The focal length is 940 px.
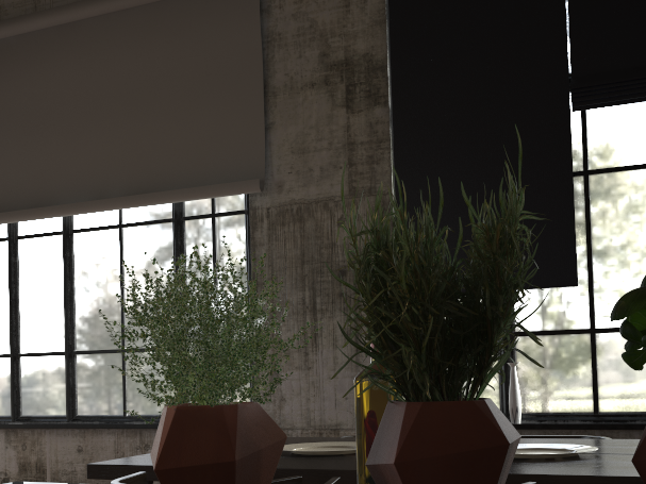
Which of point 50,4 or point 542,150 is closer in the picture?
point 542,150

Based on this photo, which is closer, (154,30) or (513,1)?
(513,1)

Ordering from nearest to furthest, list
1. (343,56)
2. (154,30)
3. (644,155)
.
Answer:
1. (644,155)
2. (343,56)
3. (154,30)

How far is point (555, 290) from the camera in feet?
20.8

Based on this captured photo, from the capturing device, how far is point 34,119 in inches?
319

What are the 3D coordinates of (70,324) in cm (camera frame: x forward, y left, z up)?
(789, 214, -70)

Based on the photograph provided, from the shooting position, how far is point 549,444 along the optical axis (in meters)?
4.37

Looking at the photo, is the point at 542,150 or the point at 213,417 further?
the point at 542,150

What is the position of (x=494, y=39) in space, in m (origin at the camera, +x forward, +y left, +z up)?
(6.62, -1.15, 1.36)

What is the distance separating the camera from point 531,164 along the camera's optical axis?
21.1 ft

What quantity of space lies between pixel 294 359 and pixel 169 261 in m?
1.40

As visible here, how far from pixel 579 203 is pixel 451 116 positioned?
1.06 metres

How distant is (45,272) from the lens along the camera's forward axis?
8074 millimetres

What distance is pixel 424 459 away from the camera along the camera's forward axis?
0.81m

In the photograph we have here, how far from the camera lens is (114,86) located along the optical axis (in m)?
7.80

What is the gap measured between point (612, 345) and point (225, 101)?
337cm

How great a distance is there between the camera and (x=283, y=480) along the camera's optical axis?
3538mm

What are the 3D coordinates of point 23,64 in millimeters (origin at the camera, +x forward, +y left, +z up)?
(8186, 2582, 1529)

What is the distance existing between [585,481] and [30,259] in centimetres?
599

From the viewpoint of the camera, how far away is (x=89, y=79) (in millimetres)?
7897

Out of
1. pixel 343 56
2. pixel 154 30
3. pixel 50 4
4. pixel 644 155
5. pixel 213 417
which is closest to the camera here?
pixel 213 417

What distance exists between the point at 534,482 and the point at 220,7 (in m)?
5.15

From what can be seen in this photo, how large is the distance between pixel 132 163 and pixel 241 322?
6.87 metres
